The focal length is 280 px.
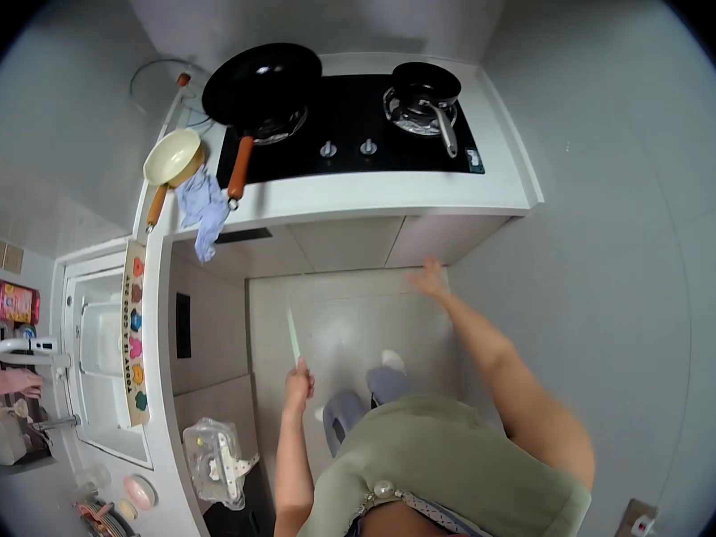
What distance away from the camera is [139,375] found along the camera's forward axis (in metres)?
0.49

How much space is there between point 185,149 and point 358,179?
0.52 meters

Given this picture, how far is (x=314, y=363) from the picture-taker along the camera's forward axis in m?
1.19

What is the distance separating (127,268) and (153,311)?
13.1 centimetres

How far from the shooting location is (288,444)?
1.290ft

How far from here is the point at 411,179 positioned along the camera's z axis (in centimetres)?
64.5

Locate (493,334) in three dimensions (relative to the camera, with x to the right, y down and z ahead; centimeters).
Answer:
(23.6, 11.2, 43.0)

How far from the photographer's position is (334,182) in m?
0.64

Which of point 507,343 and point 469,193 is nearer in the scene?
point 507,343

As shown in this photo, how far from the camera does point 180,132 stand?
601 millimetres

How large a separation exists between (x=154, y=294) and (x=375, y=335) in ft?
3.13

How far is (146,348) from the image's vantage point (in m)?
0.52

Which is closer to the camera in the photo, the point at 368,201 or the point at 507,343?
the point at 507,343

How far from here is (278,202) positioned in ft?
2.04

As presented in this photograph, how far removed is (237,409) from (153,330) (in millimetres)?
560

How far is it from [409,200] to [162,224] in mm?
658

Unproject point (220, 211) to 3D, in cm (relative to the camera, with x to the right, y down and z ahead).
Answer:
(-33.0, -14.3, 60.0)

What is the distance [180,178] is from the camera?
0.59 m

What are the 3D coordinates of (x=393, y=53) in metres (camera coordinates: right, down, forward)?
(0.115, -0.698, 0.683)

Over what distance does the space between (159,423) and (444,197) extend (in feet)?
3.01
